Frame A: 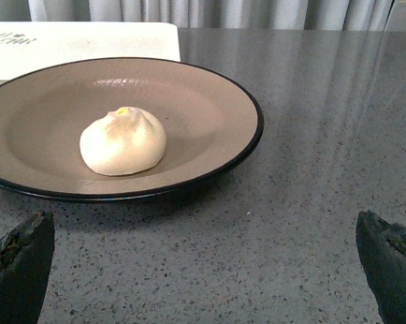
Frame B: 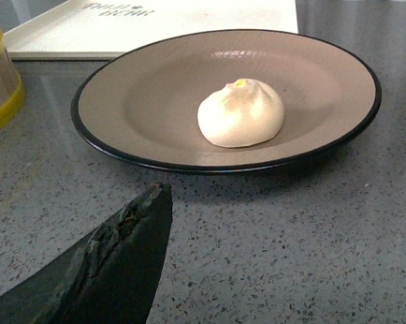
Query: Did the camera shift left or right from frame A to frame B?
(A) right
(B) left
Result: B
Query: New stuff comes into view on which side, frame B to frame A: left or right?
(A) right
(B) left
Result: A
